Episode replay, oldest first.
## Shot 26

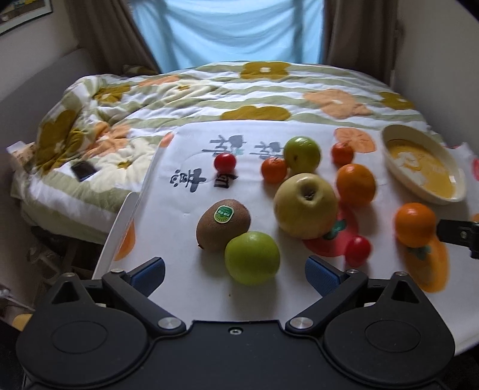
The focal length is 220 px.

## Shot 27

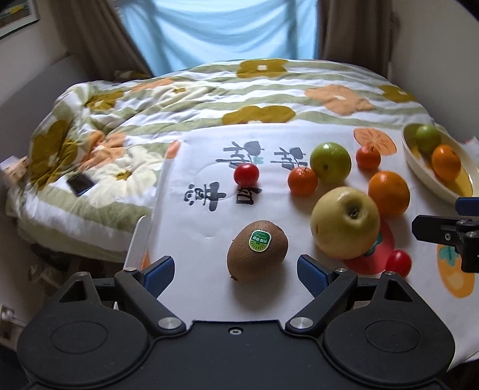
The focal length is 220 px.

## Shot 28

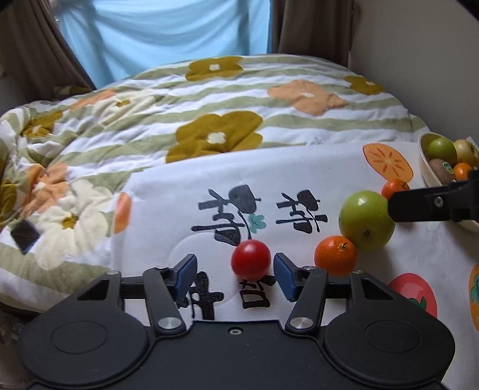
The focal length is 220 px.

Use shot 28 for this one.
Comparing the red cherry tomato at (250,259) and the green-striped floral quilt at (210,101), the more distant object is the green-striped floral quilt.
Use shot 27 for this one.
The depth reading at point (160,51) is 48.6 inches.
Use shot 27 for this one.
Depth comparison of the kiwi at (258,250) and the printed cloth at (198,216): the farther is the printed cloth.
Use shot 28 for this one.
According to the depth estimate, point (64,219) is 18.1 inches from the camera.
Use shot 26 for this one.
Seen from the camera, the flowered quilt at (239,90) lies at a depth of 36.0 inches.
